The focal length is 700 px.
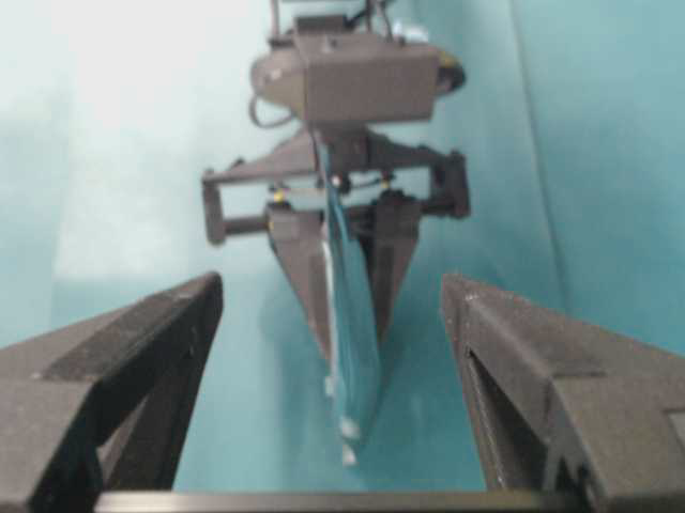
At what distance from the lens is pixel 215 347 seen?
436mm

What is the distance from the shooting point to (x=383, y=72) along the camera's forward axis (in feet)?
1.00

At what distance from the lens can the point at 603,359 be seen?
94 millimetres

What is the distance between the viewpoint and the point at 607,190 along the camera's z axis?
0.48 meters

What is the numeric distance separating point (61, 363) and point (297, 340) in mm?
347

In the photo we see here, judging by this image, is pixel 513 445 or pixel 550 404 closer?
pixel 550 404

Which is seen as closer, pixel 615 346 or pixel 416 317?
pixel 615 346

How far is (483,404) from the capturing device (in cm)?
13.1

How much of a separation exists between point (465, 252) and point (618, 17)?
234 mm

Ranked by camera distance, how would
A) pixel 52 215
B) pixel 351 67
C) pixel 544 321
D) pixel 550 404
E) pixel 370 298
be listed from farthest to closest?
1. pixel 52 215
2. pixel 370 298
3. pixel 351 67
4. pixel 544 321
5. pixel 550 404

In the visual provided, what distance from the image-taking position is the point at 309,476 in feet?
1.34

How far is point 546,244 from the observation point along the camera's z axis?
0.46m

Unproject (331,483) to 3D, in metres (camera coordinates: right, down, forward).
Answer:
(-0.004, 0.127, 0.406)

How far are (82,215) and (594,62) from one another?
0.38 m

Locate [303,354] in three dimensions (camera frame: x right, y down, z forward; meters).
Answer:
(-0.022, 0.055, 0.434)

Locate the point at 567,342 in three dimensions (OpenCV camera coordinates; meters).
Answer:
(0.033, 0.011, 0.101)

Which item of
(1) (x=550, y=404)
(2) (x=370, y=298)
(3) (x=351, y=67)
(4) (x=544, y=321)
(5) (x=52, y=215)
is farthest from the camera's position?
(5) (x=52, y=215)

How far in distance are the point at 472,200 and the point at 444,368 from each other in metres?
0.12

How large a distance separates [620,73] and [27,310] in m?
0.45

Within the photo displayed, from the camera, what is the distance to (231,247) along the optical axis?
0.46 meters

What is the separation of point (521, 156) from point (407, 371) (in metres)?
0.17

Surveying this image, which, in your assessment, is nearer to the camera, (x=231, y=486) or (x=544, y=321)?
(x=544, y=321)

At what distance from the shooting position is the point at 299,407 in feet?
1.39
